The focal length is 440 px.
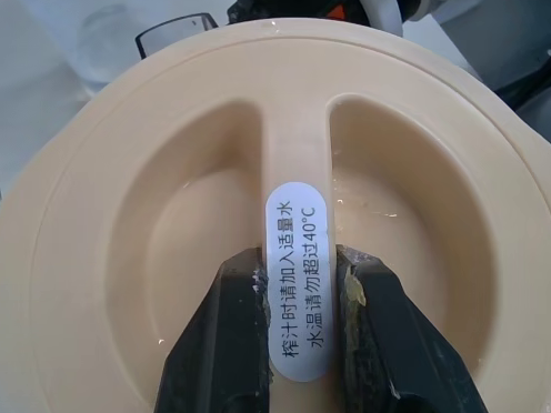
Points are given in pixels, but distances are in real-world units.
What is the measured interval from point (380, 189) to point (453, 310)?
0.039 m

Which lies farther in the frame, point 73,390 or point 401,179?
point 401,179

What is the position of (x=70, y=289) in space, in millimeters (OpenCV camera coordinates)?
(-50, 20, 103)

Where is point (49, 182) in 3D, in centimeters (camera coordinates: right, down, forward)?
(-6.0, -0.6, 11.3)

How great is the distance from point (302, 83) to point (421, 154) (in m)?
0.038

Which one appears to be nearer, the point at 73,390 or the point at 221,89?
the point at 73,390

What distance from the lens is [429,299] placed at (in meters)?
0.118

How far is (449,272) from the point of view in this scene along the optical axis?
0.120 meters

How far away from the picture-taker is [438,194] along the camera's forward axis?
0.123m

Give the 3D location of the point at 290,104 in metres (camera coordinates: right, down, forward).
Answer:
(0.004, -0.028, 0.121)

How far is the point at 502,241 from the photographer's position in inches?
4.30

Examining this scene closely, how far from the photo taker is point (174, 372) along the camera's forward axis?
65 mm

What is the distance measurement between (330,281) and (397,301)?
19mm

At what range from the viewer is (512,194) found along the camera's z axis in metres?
0.115

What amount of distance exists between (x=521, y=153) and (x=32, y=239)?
13.0cm

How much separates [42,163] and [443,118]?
4.32 inches

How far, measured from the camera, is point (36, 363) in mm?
96

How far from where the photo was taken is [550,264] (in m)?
0.106

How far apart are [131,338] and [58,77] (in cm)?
35.7

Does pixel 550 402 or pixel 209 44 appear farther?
pixel 209 44

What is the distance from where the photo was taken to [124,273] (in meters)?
0.111
